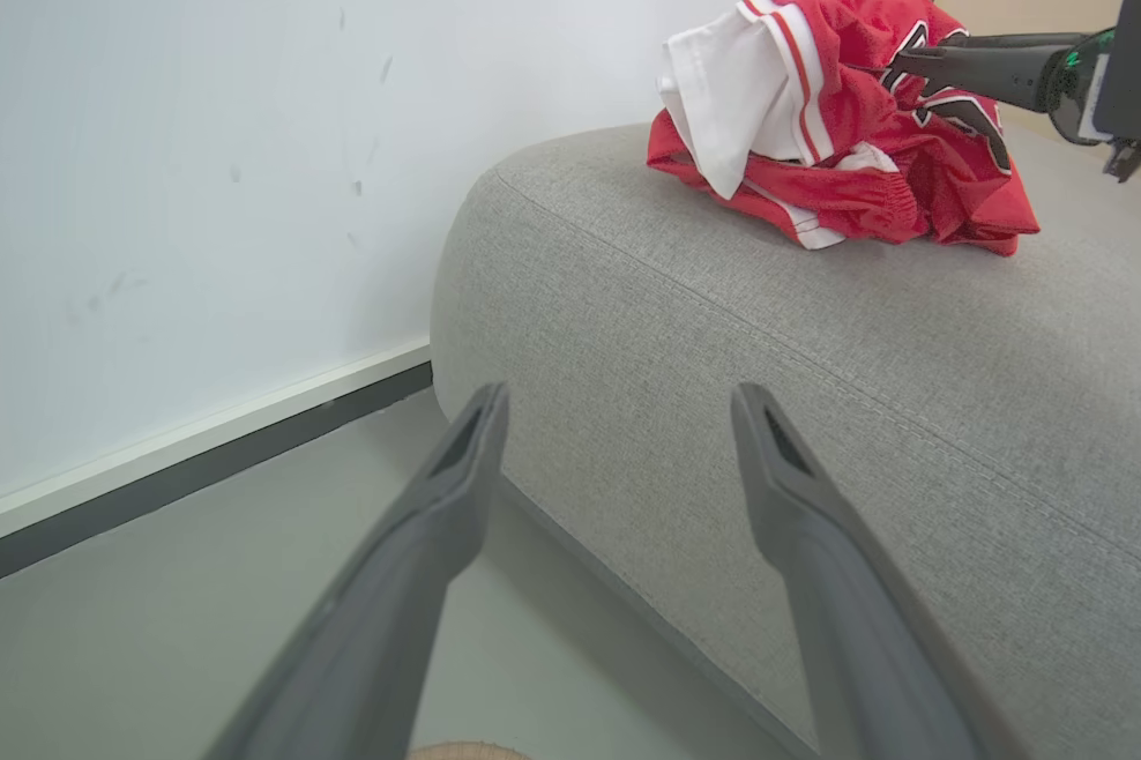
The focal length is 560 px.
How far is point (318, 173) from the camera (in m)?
0.440
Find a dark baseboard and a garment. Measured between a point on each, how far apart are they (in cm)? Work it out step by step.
Dark baseboard: pixel (206, 466), depth ≈ 48.4 cm
Garment: pixel (842, 148), depth ≈ 30.6 cm
Gap in the image plane ≈ 52.9 cm
Depth gap = 48.4 - 30.6 = 17.8 cm
Total distance = √(gap in the image plane² + depth gap²) = √(52.9² + 17.8²) = 55.8 cm
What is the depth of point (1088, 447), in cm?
25.7
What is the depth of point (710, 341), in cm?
31.0
